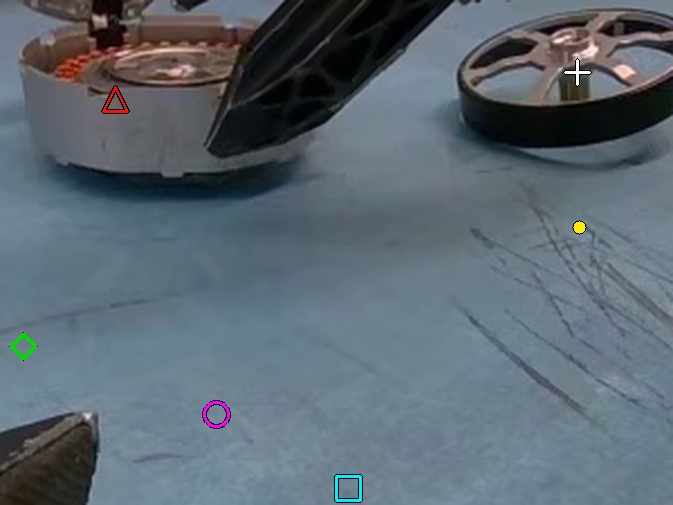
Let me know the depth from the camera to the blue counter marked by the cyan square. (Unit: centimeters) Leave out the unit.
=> 15.4
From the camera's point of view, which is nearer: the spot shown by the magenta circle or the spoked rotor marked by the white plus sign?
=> spot shown by the magenta circle
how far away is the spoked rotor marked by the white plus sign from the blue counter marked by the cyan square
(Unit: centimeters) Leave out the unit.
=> 21.8
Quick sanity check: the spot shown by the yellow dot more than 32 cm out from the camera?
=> no
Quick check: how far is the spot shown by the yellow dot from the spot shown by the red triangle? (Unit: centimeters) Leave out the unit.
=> 13.7
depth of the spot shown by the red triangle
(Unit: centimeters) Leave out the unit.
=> 25.5
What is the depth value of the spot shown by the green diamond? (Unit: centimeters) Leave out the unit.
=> 19.2
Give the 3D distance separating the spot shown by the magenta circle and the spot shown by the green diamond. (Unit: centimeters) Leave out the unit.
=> 5.1
